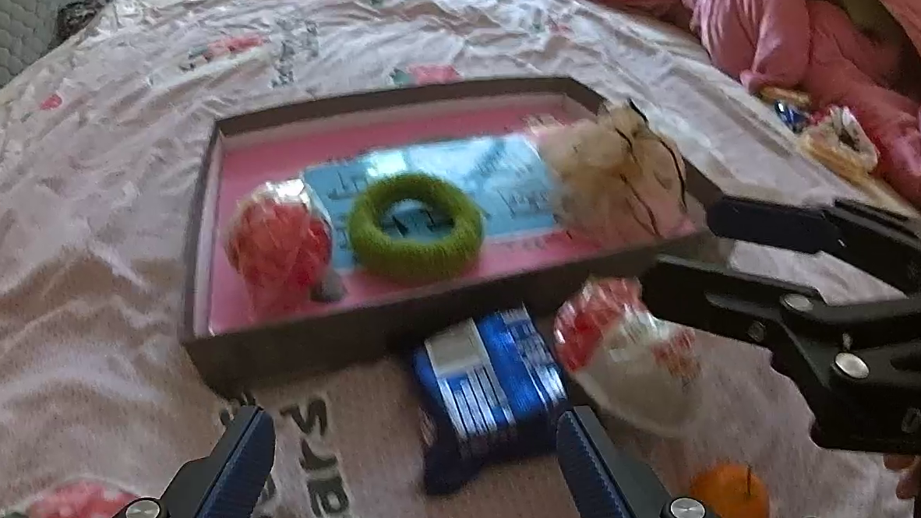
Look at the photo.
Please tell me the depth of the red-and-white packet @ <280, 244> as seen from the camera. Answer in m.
0.200 m
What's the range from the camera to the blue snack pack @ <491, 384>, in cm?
17.4 cm
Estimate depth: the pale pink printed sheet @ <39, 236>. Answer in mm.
262 mm
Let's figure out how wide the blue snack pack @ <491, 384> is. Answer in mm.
55 mm
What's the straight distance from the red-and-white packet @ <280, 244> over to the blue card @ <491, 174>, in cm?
16.9 cm
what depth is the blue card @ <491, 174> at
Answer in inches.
12.5 in
